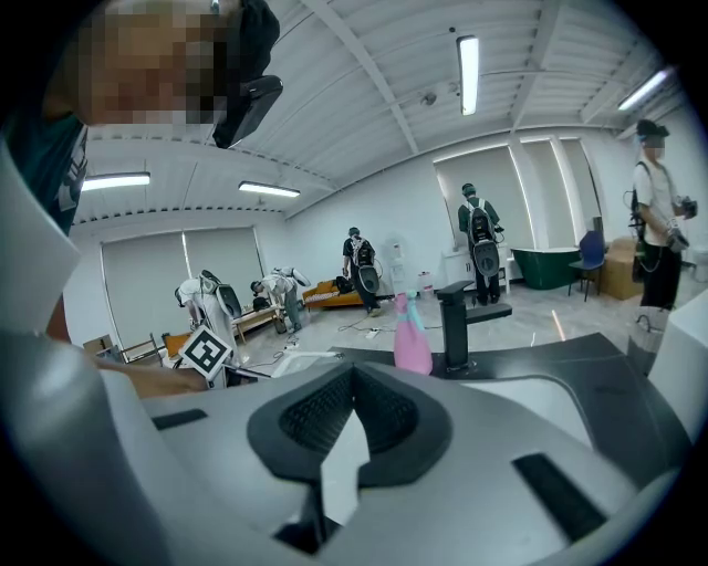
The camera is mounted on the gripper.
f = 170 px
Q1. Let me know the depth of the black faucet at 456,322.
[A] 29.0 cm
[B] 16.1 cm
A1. [A]

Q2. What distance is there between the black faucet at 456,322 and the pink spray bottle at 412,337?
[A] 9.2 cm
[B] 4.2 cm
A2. [A]

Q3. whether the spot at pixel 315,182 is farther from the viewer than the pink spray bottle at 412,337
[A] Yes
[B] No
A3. [A]

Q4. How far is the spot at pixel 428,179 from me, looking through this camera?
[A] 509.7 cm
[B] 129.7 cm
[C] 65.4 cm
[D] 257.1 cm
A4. [D]

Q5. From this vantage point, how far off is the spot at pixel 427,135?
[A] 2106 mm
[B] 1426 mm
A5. [A]

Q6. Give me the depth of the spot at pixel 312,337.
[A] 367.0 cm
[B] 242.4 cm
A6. [B]

